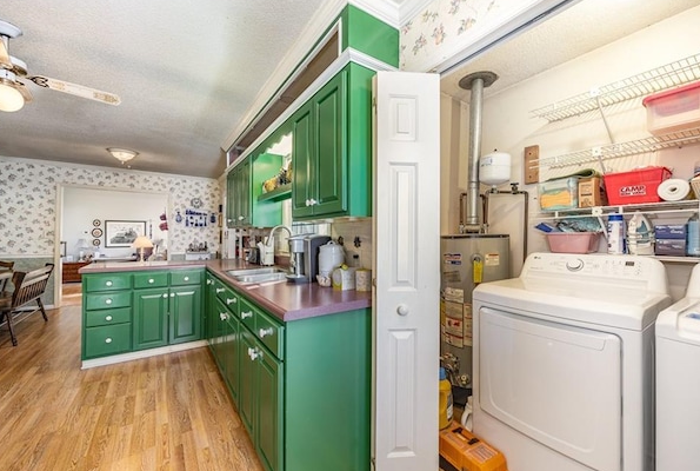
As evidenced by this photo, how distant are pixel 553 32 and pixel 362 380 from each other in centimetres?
222

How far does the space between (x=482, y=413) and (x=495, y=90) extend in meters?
2.30

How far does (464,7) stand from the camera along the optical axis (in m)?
1.31

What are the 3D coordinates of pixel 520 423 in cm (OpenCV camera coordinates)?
(81, 89, 138)

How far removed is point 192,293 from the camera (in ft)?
10.9

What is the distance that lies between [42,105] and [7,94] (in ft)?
4.87

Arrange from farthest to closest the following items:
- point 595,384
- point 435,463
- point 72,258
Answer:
point 72,258
point 435,463
point 595,384

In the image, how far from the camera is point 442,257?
6.76 ft

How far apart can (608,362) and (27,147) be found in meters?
6.51

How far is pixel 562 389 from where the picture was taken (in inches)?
48.5

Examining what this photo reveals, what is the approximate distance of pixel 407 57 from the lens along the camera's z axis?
1.60 meters

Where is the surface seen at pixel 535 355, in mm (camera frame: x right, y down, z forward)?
(852, 545, 1324)

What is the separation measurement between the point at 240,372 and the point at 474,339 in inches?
56.6

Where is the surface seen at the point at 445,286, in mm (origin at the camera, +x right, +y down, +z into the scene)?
(675, 359, 2054)

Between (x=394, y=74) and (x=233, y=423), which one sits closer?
(x=394, y=74)

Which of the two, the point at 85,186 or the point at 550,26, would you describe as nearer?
the point at 550,26

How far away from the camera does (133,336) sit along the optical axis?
10.0 ft

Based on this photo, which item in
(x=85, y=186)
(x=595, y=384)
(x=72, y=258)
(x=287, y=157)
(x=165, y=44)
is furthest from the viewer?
(x=72, y=258)

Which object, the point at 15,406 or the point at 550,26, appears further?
the point at 15,406

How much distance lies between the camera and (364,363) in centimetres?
146

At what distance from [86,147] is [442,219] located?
4.85 metres

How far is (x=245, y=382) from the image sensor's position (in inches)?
70.5

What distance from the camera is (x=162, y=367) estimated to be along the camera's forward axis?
2.88m
